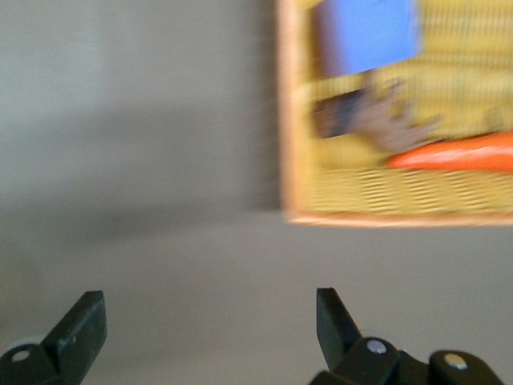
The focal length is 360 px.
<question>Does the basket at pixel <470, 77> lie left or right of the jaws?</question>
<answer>The answer is right.</answer>
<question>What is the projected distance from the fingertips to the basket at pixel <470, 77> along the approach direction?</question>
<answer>It's 0.192 meters.</answer>
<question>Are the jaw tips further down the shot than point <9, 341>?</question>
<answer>No.</answer>
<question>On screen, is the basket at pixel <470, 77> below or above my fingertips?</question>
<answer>In the camera image, the basket at pixel <470, 77> is above the fingertips.</answer>
